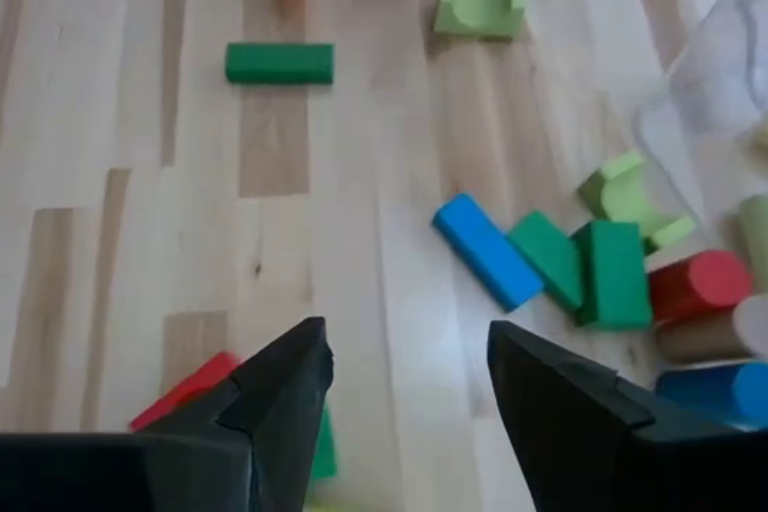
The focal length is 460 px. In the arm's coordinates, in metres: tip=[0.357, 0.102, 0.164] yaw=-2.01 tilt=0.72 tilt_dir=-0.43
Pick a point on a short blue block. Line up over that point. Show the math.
Short blue block: pixel (471, 233)
Going straight down, the gripper lands at: (387, 392)
Offset right in the image ≈ 0.051 m
Offset up in the image ≈ 0.093 m
Image right, in the arm's axes = (cos(yaw), sin(yaw)) = (cos(-2.01), sin(-2.01)) = (-0.425, -0.905)
Image up, in the arm's axes = (-sin(yaw), cos(yaw)) = (0.905, -0.425)
Move = offset right × image right + offset up × image up = 0.051 × (-0.425, -0.905) + 0.093 × (0.905, -0.425) = (0.062, -0.086) m
Goal = tip + move = (0.357, 0.102) + (0.062, -0.086) = (0.419, 0.016) m
Length of the move = √(0.062² + (-0.086)²) = 0.106 m
Lined up already (within 0.02 m)? 0.106 ≥ 0.02, so no
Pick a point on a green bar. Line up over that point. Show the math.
Green bar: pixel (263, 63)
Going straight down, the gripper lands at: (387, 392)
Offset right in the image ≈ -0.084 m
Offset up in the image ≈ 0.215 m
Image right, in the arm's axes = (cos(yaw), sin(yaw)) = (cos(-2.01), sin(-2.01)) = (-0.425, -0.905)
Image up, in the arm's axes = (-sin(yaw), cos(yaw)) = (0.905, -0.425)
Move = offset right × image right + offset up × image up = -0.084 × (-0.425, -0.905) + 0.215 × (0.905, -0.425) = (0.230, -0.015) m
Goal = tip + move = (0.357, 0.102) + (0.230, -0.015) = (0.587, 0.087) m
Length of the move = √(0.230² + (-0.015)²) = 0.230 m
Lined up already (within 0.02 m)? 0.230 ≥ 0.02, so no
